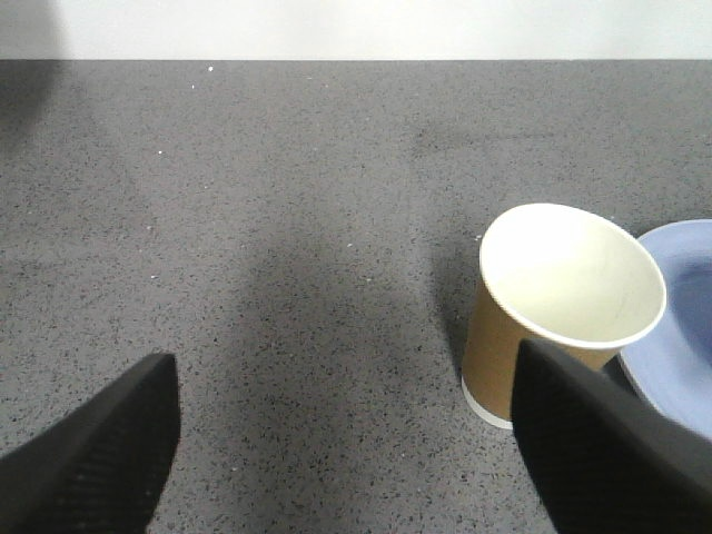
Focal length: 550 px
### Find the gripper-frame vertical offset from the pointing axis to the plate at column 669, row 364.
The gripper should go 5.6 in down.

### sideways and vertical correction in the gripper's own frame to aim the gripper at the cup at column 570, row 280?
The gripper should go 5.2 in right and 2.6 in down.

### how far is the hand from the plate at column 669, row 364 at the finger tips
Looks like 13.3 in.

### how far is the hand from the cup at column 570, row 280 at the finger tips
Looks like 9.3 in.

